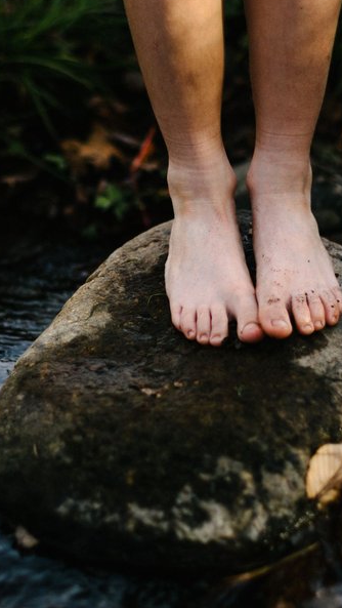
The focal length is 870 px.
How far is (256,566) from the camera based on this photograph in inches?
58.8

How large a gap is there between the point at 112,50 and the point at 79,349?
2124mm

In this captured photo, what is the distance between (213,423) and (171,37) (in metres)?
0.79

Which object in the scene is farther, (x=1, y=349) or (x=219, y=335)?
(x=1, y=349)

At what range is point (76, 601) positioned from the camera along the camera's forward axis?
1.42 metres

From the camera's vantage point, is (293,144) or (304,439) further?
(293,144)

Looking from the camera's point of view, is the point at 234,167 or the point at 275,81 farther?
the point at 234,167

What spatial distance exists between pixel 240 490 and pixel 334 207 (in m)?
1.76

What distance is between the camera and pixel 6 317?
252cm

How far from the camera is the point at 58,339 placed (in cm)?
185

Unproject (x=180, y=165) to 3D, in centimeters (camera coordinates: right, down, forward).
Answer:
(2, -31, 195)

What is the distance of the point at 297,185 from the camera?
1.98 metres

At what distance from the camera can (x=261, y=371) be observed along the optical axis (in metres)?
1.71

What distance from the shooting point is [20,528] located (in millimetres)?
1560

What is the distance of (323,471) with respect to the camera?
1.58m

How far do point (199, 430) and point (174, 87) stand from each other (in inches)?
28.7

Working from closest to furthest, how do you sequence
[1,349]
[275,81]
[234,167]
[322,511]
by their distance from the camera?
1. [322,511]
2. [275,81]
3. [1,349]
4. [234,167]

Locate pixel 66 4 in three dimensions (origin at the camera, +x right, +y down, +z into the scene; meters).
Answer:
(-0.46, -1.30, 3.72)

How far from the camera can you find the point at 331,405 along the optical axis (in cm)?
166

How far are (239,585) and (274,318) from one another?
1.78 feet

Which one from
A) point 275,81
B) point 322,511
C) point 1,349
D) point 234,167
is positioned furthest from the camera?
point 234,167

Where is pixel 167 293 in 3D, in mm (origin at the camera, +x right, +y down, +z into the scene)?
(-8, -23, 1960)

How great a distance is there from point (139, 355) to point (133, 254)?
0.45m
